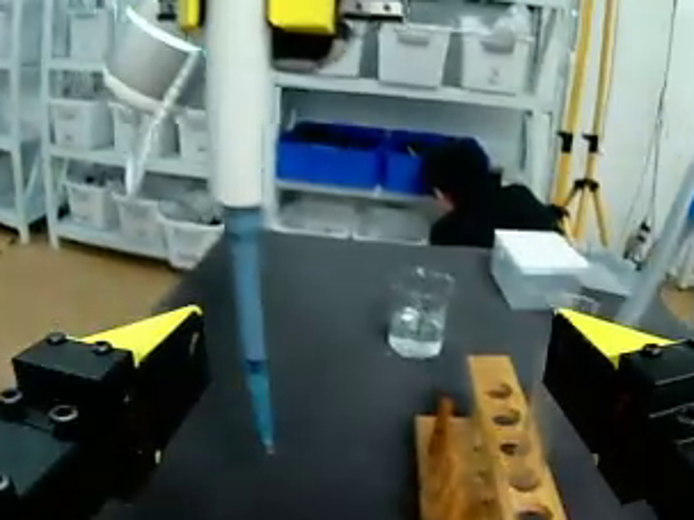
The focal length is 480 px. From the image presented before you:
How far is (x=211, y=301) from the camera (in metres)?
0.592

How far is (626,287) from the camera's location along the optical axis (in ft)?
2.007

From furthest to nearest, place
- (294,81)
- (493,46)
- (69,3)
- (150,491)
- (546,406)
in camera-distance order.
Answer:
(69,3) > (294,81) > (493,46) > (546,406) > (150,491)

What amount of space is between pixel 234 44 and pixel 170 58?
10.63 inches

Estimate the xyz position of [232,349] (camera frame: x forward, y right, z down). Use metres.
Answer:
(0.509, -0.123, 0.100)

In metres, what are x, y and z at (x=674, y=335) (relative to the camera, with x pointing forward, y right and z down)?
(0.521, 0.415, 0.123)

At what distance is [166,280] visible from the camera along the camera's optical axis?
2130 millimetres

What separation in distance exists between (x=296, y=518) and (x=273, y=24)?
0.322 meters

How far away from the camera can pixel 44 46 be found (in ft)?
6.002

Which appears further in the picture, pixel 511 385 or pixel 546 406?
pixel 546 406

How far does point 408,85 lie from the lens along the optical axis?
5.640 feet

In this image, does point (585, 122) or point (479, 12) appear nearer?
point (479, 12)

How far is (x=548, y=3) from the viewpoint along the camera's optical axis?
1554 millimetres

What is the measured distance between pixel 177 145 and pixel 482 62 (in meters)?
1.389

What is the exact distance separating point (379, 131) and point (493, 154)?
1.972 ft

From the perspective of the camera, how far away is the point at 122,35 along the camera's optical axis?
377 millimetres

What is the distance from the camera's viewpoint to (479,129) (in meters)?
2.303

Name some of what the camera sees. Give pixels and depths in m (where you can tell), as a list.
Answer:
- pipette (239, 1): 0.139 m
- rack (491, 516)
- beaker (418, 314)
